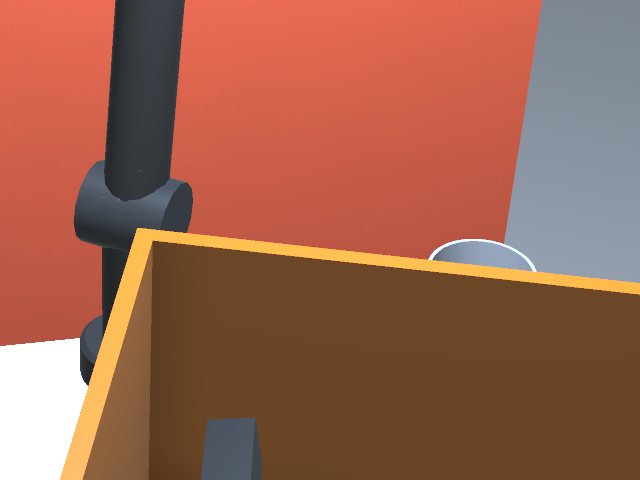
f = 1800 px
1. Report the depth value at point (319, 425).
It's about 1.25 metres away.
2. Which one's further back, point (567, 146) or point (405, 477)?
Point (567, 146) is farther.
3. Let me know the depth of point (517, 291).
Maybe 1.17 metres.
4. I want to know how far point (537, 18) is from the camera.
1.66 metres, roughly.
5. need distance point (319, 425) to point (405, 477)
roughly 0.07 metres
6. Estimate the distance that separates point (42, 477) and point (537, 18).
About 0.66 metres apart.
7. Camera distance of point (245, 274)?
The camera is 1.18 metres from point (245, 274).
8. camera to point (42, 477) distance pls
About 1.30 metres.
